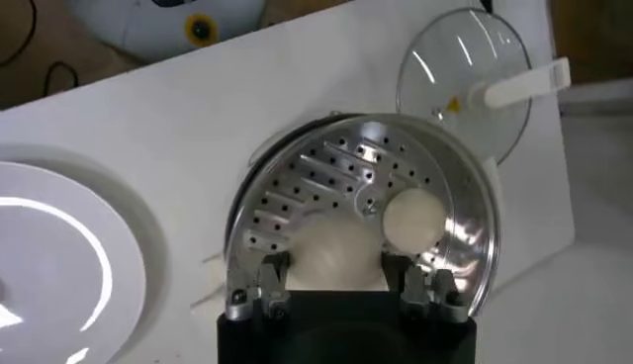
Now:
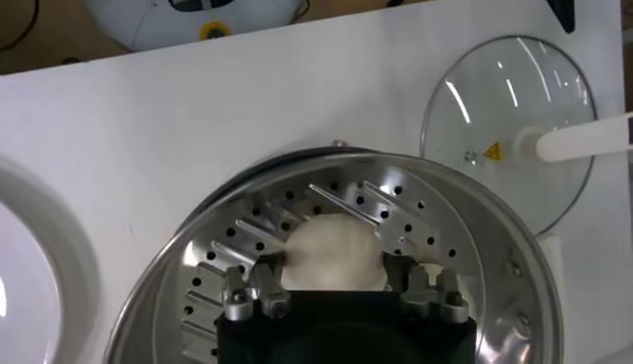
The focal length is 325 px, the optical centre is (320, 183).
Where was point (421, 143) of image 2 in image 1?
[397, 105]
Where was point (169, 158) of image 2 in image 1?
[205, 140]
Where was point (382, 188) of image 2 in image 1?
[375, 140]
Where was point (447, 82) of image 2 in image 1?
[414, 52]
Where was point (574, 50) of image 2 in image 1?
[507, 16]
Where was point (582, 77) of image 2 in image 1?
[518, 36]
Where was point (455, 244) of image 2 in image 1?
[429, 174]
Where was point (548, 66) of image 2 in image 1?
[492, 28]
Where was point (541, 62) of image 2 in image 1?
[487, 26]
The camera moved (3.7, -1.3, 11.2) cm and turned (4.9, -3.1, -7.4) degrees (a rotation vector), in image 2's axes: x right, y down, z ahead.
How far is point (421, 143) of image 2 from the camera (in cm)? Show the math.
In image 1: (397, 105)
Lens distortion: small
Corrected for the turn = (397, 105) rotated by (-4.9, 3.1, 7.4) degrees = (422, 144)
Disparity in x = 422 − 421 = 1 px, too small to triangulate
Depth ≈ 43.1 cm
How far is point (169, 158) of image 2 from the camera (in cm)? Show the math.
In image 1: (205, 140)
Lens distortion: small
Corrected for the turn = (205, 140) rotated by (-4.9, 3.1, 7.4) degrees = (230, 156)
Disparity in x = 230 − 169 = 61 px
Pixels from centre = 230 − 320 = -90 px
Depth = (focal length × move right − pixels from centre × move ahead) ÷ disparity = (325 × 3.7 − (-90) × 11.2) ÷ 61 = (1202.5 − (-1008)) ÷ 61 = 2210.5 ÷ 61 = 36.2 cm
